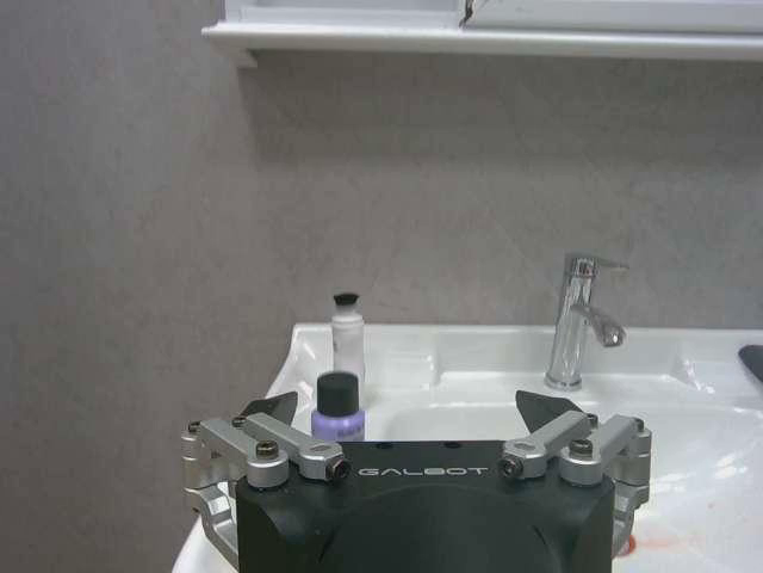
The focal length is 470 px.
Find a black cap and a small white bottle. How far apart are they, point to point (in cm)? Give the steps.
Black cap: at (337, 387), depth ~ 36.1 cm
Small white bottle: at (348, 322), depth ~ 55.8 cm
Offset across the image ~ 3.7 cm
Depth offset = 55.8 - 36.1 = 19.7 cm
Straight-line distance = sqrt(offset across the image**2 + depth offset**2) = sqrt(3.7**2 + 19.7**2) = 20.0 cm
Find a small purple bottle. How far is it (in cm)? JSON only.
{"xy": [337, 420], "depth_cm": 36.2}
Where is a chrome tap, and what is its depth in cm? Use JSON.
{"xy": [581, 267], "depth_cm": 62.2}
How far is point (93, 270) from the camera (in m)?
0.71
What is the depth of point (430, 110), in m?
0.66
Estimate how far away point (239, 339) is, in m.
0.74
